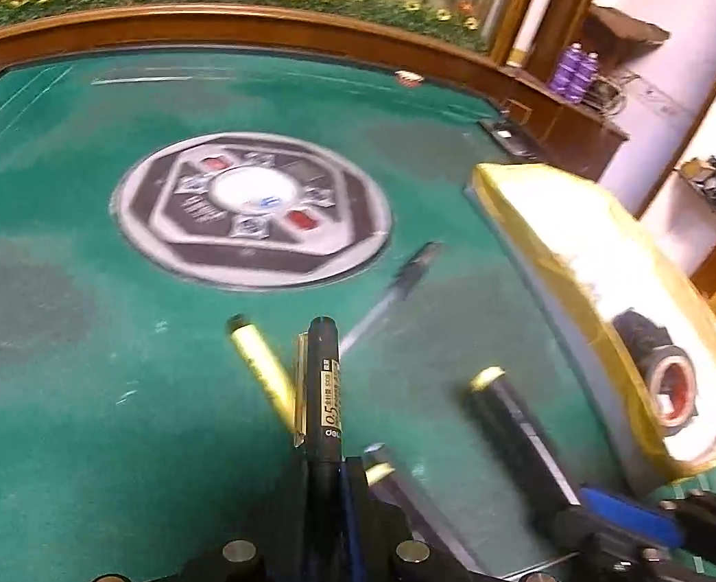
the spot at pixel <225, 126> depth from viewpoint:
35.6 centimetres
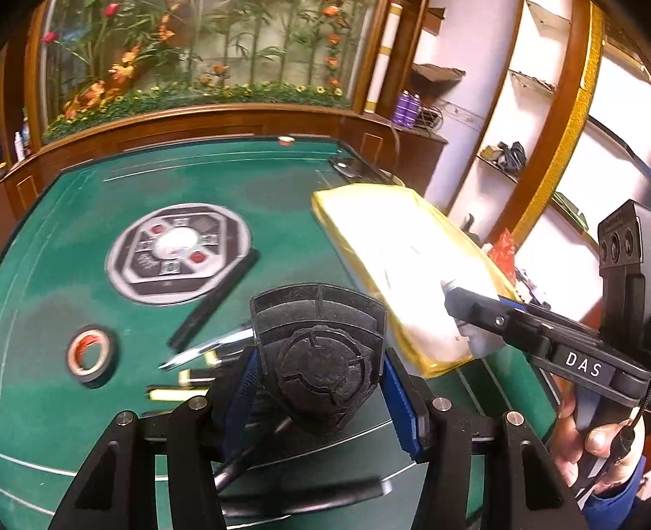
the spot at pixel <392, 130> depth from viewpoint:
130.9 centimetres
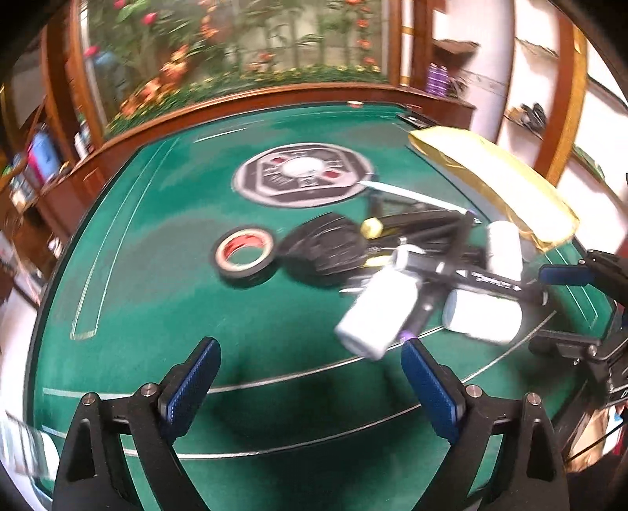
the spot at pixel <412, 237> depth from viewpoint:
18.8 centimetres
